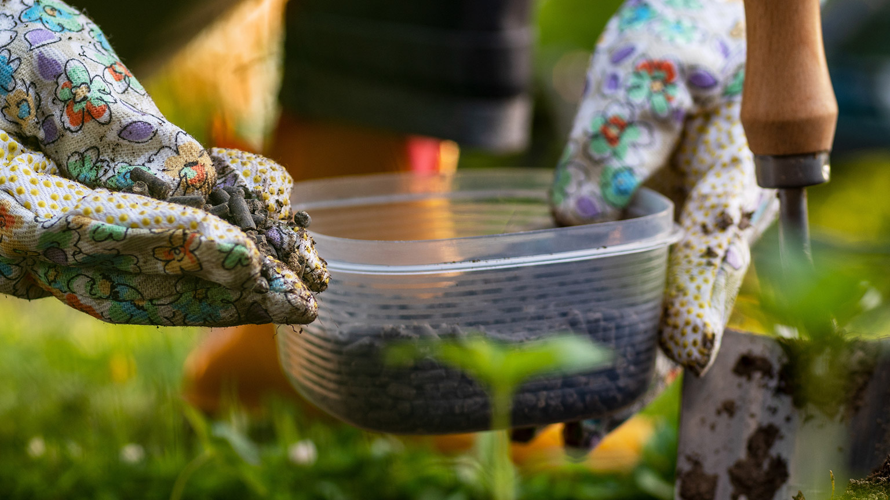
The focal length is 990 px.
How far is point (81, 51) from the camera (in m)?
0.31
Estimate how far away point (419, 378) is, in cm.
36.3
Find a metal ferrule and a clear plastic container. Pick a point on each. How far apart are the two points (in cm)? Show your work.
Metal ferrule: pixel (792, 170), depth ≈ 35.9 cm
Clear plastic container: pixel (473, 292), depth ≈ 36.2 cm
Offset across the image ≈ 12.3 cm
Depth offset = 36.2 − 35.9 = 0.3 cm
Total distance = √(offset across the image² + depth offset²) = √(12.3² + 0.3²) = 12.3 cm
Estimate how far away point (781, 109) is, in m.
0.35
